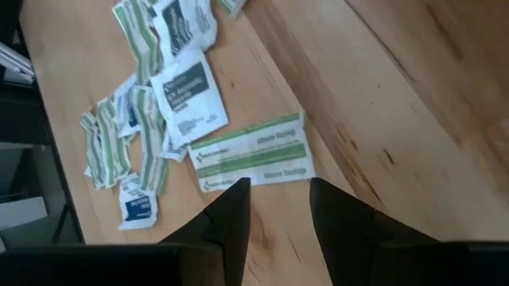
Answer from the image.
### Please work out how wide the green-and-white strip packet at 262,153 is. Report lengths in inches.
1.3 inches

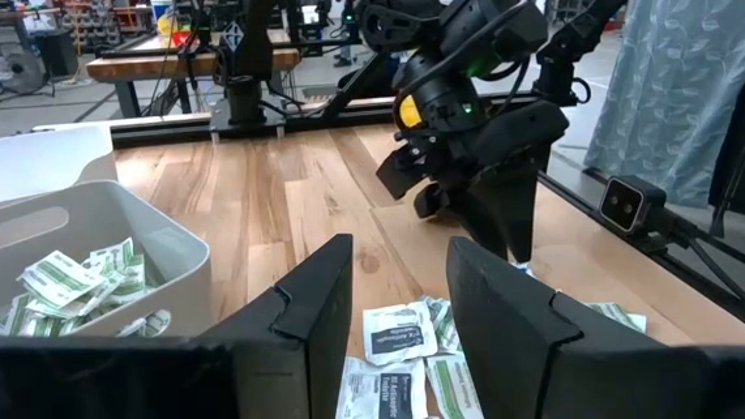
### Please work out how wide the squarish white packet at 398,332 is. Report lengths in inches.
1.9 inches

